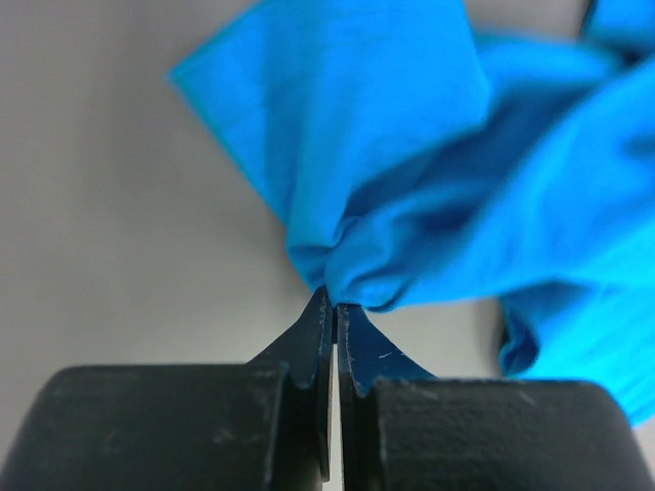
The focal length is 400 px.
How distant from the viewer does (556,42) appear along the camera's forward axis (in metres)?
0.144

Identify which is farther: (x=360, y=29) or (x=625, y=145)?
(x=625, y=145)

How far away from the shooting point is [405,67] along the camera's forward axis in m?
0.134

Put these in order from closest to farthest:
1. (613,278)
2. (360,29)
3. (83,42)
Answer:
(83,42) → (360,29) → (613,278)

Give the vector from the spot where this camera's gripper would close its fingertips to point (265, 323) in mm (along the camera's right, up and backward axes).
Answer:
(-27, -11, -8)

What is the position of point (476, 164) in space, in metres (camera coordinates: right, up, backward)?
(0.054, 0.031, -0.150)

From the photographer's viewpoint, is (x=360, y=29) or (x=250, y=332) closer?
(x=360, y=29)

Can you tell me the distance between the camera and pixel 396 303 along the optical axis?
14.6 centimetres

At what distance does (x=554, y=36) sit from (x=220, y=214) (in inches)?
5.32

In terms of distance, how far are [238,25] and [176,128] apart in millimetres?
35

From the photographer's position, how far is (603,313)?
0.664 feet

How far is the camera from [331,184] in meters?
0.135

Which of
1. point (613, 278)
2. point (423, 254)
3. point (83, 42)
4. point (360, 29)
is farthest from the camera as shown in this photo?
point (613, 278)

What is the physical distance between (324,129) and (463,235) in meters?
0.066

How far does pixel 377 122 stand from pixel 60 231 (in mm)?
108

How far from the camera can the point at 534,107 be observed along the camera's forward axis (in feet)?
0.481

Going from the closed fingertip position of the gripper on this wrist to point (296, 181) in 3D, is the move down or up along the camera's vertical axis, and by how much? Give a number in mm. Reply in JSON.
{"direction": "up", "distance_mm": 41}

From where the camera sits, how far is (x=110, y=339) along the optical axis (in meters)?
0.141

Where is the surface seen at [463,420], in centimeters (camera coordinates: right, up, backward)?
(1.0, -1.4, -3.1)

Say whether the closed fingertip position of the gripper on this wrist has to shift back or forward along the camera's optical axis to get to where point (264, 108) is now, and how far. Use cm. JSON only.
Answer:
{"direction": "back", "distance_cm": 2.3}

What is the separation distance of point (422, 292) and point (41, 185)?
0.421 ft

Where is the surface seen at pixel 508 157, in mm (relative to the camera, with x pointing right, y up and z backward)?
(66, 34, -150)

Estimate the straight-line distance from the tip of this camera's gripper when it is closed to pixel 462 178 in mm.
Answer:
65

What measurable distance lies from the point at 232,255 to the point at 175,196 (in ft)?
0.091

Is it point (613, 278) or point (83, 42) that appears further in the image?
point (613, 278)

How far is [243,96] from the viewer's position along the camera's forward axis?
0.399 feet

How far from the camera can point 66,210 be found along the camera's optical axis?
121 millimetres
